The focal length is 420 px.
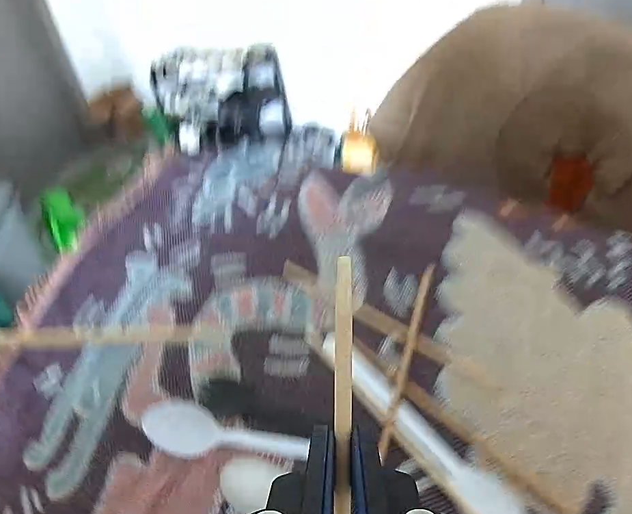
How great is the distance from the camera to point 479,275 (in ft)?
1.038

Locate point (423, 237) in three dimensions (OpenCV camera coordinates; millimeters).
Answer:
(92, -18, 356)

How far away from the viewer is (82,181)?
2213mm

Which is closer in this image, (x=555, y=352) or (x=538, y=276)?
(x=555, y=352)

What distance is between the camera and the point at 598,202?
438 millimetres

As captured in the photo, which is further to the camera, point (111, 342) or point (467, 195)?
point (467, 195)

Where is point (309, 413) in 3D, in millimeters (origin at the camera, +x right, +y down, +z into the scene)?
(-5, 100, 257)

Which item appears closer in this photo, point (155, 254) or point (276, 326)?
point (276, 326)

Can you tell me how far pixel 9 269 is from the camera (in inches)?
49.98

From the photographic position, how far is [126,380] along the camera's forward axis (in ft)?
0.982

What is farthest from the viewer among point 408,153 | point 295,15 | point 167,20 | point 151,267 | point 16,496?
point 167,20

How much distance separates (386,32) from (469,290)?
145.8 centimetres

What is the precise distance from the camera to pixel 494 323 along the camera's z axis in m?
0.282

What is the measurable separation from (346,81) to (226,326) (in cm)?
160.3

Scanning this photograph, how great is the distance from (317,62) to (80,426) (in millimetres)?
1719

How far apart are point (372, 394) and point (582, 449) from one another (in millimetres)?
144

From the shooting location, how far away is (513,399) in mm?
239

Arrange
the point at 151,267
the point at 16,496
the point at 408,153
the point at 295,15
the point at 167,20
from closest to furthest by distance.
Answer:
the point at 16,496
the point at 151,267
the point at 408,153
the point at 295,15
the point at 167,20

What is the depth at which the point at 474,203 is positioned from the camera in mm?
380

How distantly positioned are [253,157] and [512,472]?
1.407 ft

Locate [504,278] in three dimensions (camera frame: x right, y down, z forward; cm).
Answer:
(14.8, 1.3, 31.0)

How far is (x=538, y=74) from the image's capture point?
0.440 meters

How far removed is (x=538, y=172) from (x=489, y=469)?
0.397m
